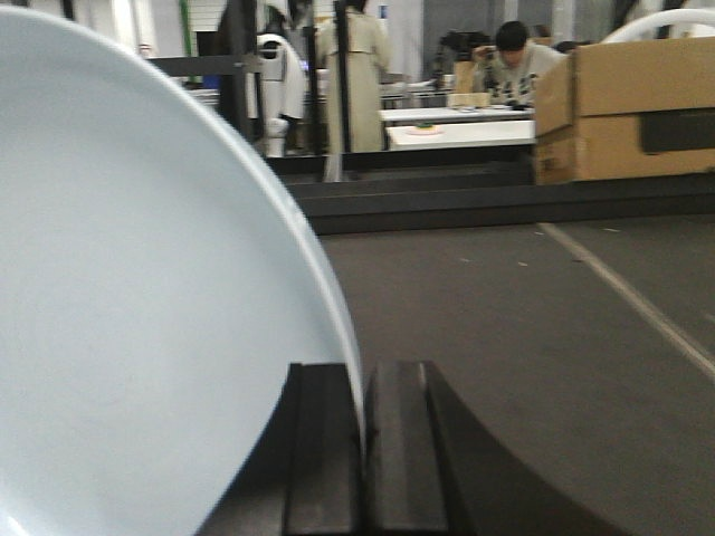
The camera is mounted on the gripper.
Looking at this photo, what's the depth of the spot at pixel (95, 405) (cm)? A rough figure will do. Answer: It's roughly 15cm from the lens.
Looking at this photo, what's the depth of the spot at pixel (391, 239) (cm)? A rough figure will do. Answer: It's roughly 112cm from the lens.
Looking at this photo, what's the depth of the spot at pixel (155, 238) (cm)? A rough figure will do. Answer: It's roughly 14cm from the lens.
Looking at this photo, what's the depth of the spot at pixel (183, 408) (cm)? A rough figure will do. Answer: It's roughly 15cm from the lens.
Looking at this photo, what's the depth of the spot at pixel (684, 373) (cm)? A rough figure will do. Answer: It's roughly 63cm from the lens.
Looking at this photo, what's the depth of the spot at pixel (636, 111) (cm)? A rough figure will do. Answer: It's roughly 107cm from the lens.
